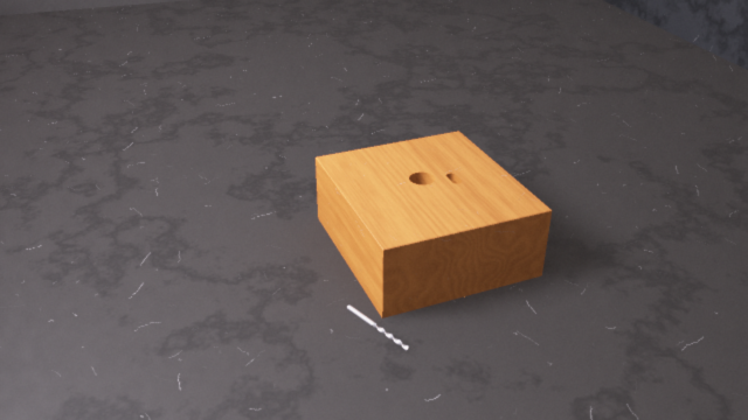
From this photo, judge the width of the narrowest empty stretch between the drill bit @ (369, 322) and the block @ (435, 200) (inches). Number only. 0.3
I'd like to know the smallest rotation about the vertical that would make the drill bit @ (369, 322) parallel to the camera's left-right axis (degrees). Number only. 47
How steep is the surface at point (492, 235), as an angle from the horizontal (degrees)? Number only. 90
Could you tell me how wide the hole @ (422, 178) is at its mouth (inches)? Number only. 0.7
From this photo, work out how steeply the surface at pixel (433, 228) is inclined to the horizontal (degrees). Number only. 0
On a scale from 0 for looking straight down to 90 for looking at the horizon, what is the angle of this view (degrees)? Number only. 58
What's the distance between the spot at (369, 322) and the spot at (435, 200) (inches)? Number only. 3.7
